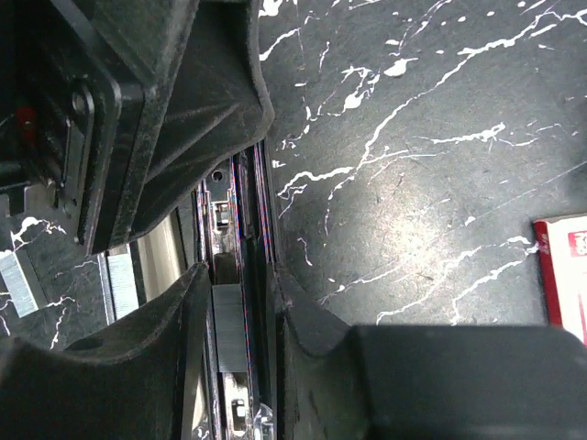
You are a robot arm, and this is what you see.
(1) is the spot at pixel (356, 126) nearer to camera compared to the spot at pixel (60, 77)
Solution: No.
(2) Which is further off, the spot at pixel (371, 184) or the spot at pixel (551, 391)?
Solution: The spot at pixel (371, 184).
(3) Which is closer: the spot at pixel (104, 334), the spot at pixel (391, 104)?
Solution: The spot at pixel (104, 334).
(4) Camera-to-spot at pixel (105, 22) range?
Solution: About 2.6 inches.
(5) Could you tell me how far apart the spot at pixel (391, 104) and the spot at pixel (60, 77) really are?
Solution: About 5.2 inches.
(6) What's the 3D distance the spot at pixel (104, 334) to the spot at pixel (105, 22)?
Solution: About 2.3 inches.
